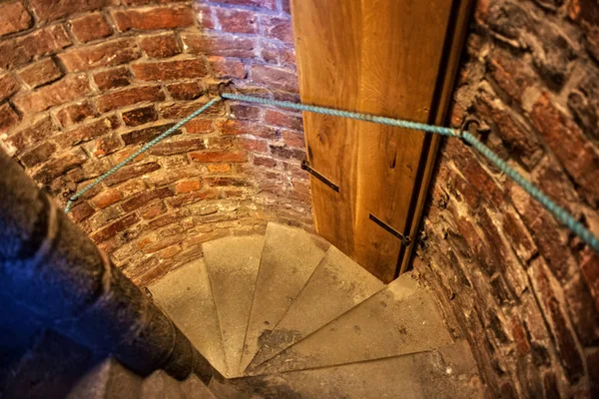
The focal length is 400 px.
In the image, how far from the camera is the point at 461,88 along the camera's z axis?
43.9 inches

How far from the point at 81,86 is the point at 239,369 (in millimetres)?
1504

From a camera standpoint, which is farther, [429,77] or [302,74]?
[302,74]

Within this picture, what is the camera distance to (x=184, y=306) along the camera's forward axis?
2395 mm

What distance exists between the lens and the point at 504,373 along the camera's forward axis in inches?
52.7

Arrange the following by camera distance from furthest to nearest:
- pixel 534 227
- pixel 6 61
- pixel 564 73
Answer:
pixel 6 61, pixel 534 227, pixel 564 73

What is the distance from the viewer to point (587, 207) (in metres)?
0.80

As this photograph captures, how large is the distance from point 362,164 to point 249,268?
1.20 metres

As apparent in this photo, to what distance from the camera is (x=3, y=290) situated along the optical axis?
904mm

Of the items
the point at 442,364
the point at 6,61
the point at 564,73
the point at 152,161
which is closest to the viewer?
the point at 564,73

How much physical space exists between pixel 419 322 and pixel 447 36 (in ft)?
4.17

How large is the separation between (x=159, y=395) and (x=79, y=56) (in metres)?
1.22

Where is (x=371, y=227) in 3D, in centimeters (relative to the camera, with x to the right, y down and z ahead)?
(32, 13, 178)

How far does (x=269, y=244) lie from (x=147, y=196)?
2.39ft

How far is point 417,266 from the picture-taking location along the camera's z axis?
6.17 ft

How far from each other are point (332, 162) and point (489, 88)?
2.48 feet

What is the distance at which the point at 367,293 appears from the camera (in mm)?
2029

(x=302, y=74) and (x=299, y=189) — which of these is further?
(x=299, y=189)

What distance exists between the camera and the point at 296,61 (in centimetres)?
147

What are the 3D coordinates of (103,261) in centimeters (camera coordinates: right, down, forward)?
(-47, 15, 96)

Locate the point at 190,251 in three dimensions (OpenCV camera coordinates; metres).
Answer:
(-0.70, 0.33, 2.56)

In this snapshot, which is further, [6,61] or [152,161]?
[152,161]

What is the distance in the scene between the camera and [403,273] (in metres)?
1.95
